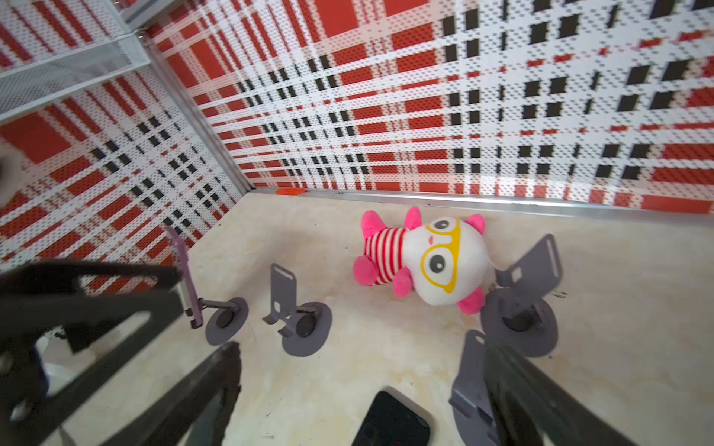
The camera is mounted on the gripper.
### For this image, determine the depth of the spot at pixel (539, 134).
About 40.3 cm.

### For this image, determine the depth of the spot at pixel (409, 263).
About 34.8 cm.

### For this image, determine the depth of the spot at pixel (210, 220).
About 79.3 cm.

